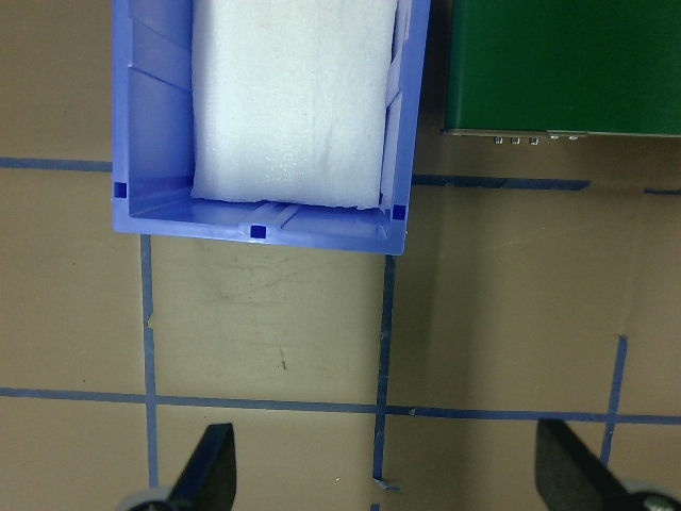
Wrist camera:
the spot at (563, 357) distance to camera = 20 inches
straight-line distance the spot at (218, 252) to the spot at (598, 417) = 17 inches
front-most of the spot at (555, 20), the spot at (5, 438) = the spot at (555, 20)
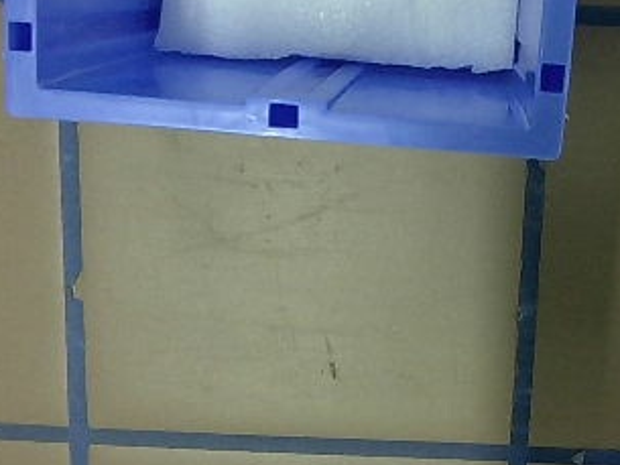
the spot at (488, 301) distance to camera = 19 inches
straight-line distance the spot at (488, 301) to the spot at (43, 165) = 9 inches
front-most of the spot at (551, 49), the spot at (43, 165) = the spot at (551, 49)
